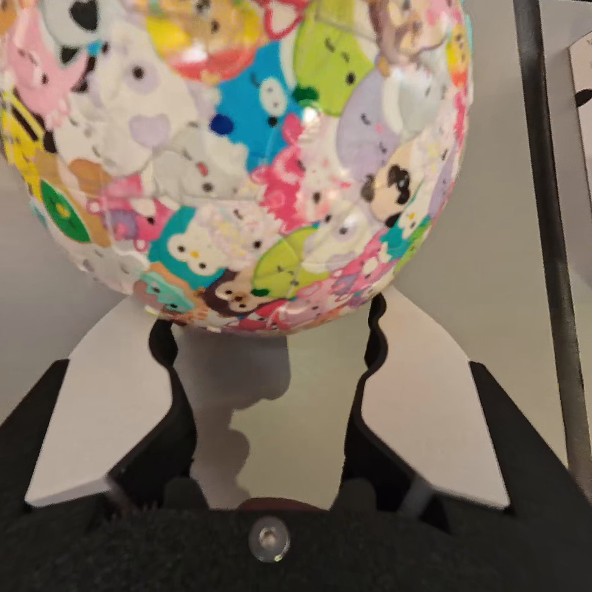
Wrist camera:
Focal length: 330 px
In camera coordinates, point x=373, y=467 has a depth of 7 cm.
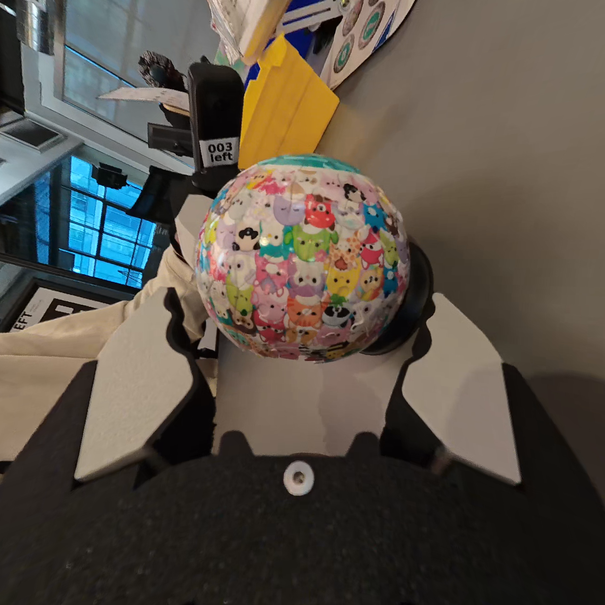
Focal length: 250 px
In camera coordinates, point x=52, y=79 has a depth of 350 cm.
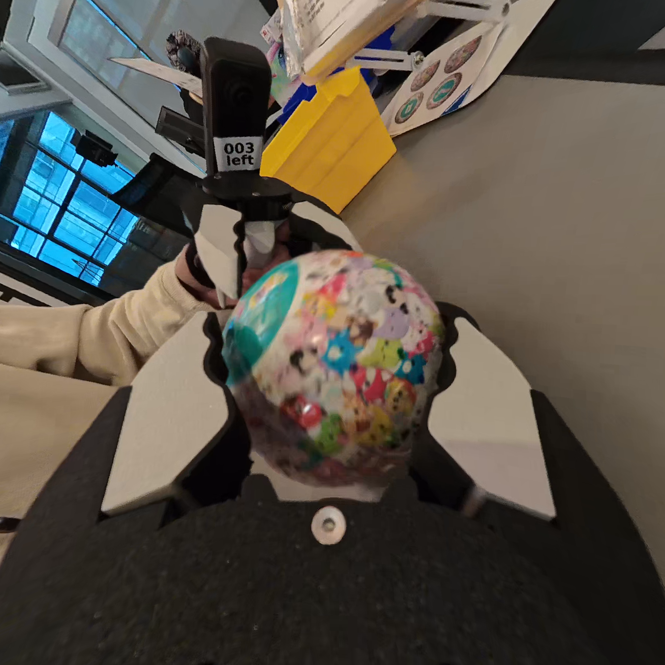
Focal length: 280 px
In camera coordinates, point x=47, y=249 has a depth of 437 cm.
